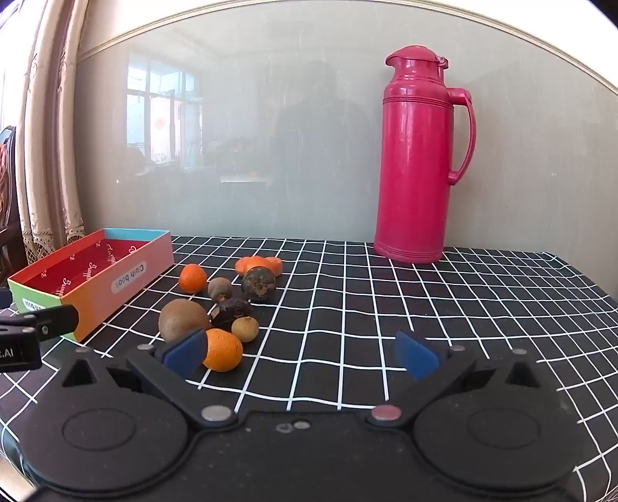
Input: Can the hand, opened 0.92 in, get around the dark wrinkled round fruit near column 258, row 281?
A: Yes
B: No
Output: B: No
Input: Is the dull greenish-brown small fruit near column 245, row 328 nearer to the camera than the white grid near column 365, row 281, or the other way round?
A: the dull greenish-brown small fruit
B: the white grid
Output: A: the dull greenish-brown small fruit
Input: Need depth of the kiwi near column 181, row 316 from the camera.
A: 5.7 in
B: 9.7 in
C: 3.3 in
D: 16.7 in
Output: B: 9.7 in
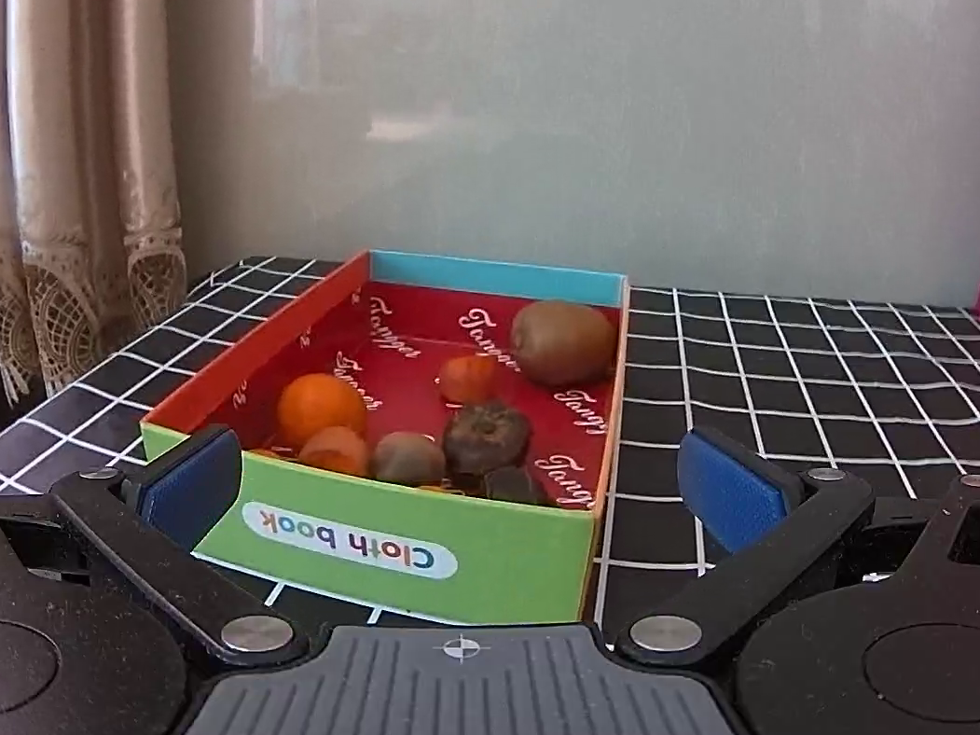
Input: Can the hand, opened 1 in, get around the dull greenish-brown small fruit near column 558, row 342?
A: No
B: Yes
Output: A: No
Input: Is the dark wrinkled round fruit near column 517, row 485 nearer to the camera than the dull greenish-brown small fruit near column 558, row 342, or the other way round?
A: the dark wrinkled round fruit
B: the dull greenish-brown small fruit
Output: A: the dark wrinkled round fruit
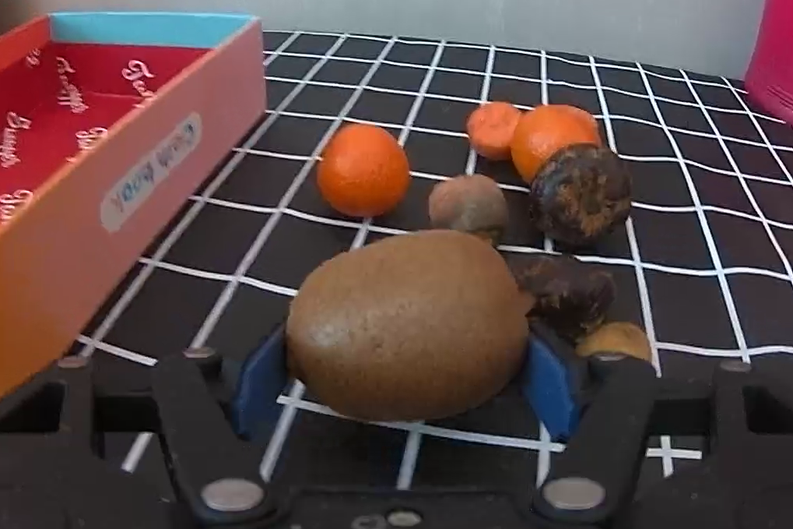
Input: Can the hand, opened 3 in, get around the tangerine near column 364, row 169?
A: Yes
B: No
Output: A: Yes
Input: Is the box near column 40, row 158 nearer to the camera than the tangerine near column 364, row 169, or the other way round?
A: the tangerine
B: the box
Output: A: the tangerine
